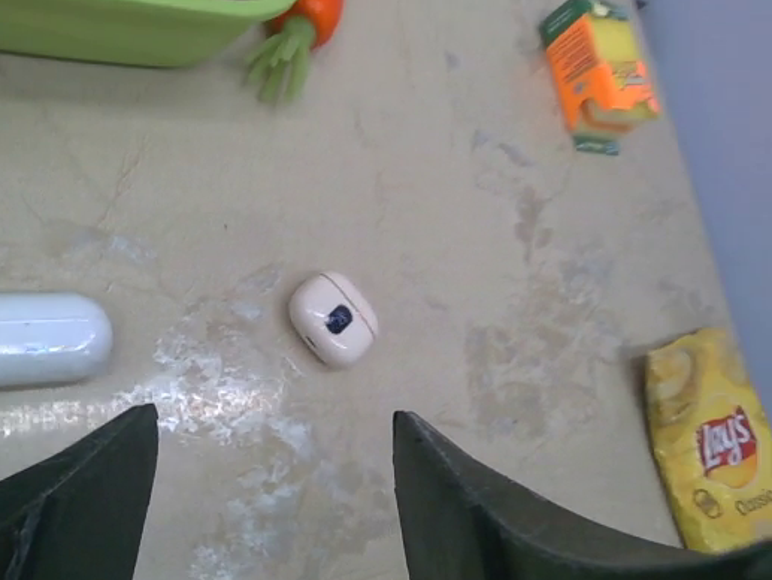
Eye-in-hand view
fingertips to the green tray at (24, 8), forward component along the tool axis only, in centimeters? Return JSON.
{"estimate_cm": 18.9}
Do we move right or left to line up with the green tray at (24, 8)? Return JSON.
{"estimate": "left"}
